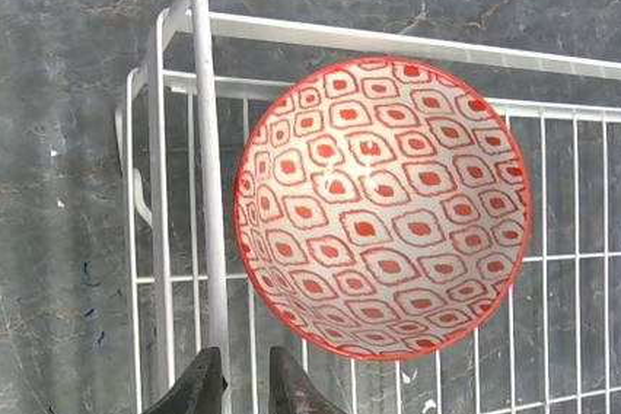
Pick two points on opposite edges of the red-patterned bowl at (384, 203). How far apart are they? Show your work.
Physical size ≈ 12.3 cm
Edge pixels: (381, 59), (381, 359)
Size in the image = 359 − 59 = 300 px
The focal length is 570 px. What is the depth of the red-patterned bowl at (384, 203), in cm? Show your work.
Depth = focal length × physical size / size in the image = 570 × 12.3 / 300 = 23.4 cm
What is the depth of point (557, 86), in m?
0.393
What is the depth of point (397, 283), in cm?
24.4
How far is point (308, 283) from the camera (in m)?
0.251
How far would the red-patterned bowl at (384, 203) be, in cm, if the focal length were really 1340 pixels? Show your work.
Depth = focal length × physical size / size in the image = 1340 × 12.3 / 300 = 54.9 cm
